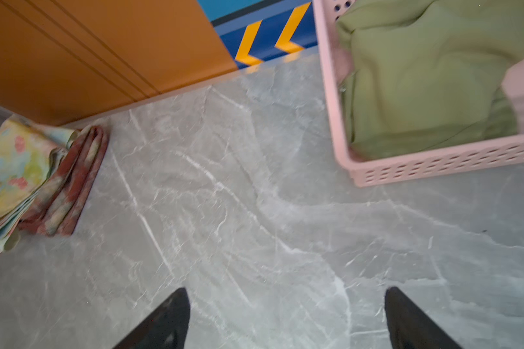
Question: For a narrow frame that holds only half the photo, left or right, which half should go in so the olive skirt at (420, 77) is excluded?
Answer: left

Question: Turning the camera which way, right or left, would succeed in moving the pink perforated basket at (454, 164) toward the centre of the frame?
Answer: right

